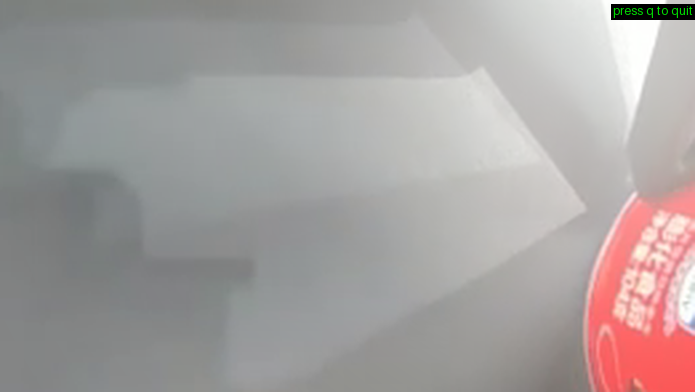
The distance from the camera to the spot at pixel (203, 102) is 13 cm.
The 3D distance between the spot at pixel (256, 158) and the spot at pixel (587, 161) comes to 5 cm.
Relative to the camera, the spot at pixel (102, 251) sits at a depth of 13 cm.
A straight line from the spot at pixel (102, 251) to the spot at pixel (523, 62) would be 7 cm long.
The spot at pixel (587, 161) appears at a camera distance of 14 cm.
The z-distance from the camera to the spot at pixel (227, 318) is 13 cm.
